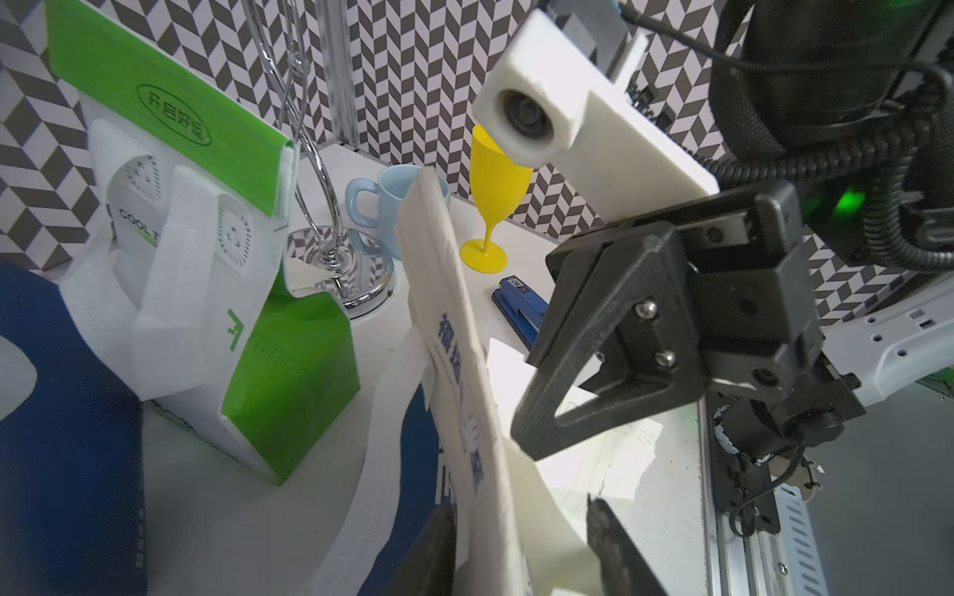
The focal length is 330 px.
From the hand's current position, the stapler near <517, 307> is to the right.
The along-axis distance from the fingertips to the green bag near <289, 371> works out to 12.7 cm.
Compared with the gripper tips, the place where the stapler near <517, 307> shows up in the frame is higher.
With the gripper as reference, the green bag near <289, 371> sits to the left.
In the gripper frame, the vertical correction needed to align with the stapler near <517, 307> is 9.6 cm down.
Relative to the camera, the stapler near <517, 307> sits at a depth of 43.8 cm.
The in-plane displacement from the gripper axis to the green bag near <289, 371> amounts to 15.0 cm to the left and 4.5 cm down.
